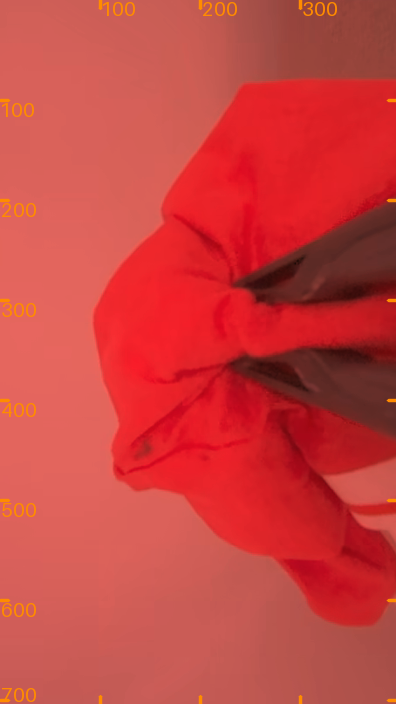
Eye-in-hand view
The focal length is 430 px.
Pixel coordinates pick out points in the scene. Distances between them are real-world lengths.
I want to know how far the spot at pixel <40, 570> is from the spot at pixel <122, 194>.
My estimate is 0.418 meters.
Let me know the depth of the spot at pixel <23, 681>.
Roughly 0.471 meters from the viewpoint.
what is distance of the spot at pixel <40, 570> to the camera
It's roughly 0.472 meters from the lens.
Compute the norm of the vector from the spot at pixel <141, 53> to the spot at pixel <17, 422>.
Around 0.406 meters.
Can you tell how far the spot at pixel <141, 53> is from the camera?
Depth: 0.433 meters.
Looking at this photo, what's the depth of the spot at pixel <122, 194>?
Depth: 0.449 meters.
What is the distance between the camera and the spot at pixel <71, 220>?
The spot at pixel <71, 220> sits about 0.416 meters away.
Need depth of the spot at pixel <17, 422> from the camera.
Roughly 0.417 meters.
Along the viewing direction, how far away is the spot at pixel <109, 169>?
It's roughly 0.433 meters from the lens.
